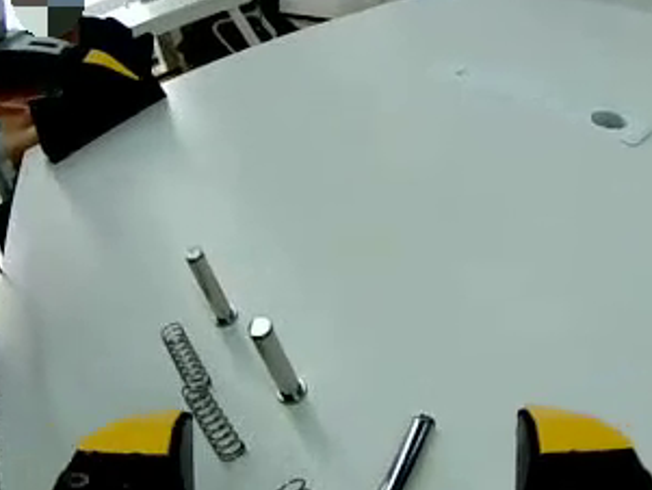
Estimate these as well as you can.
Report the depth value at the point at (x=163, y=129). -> 60.3 centimeters
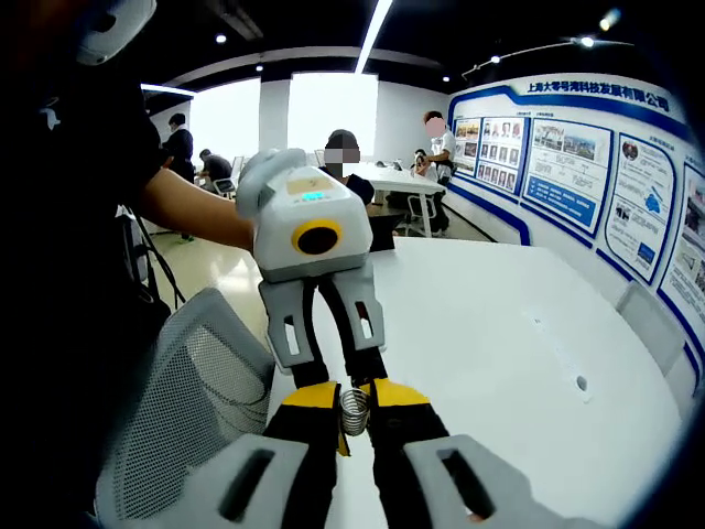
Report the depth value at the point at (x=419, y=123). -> 383.8 centimeters
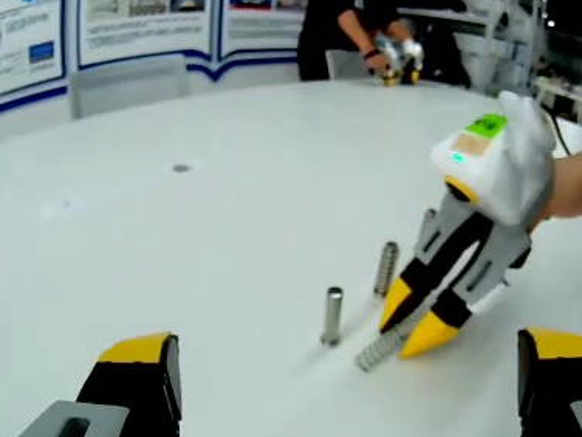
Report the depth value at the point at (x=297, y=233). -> 38.8 centimeters
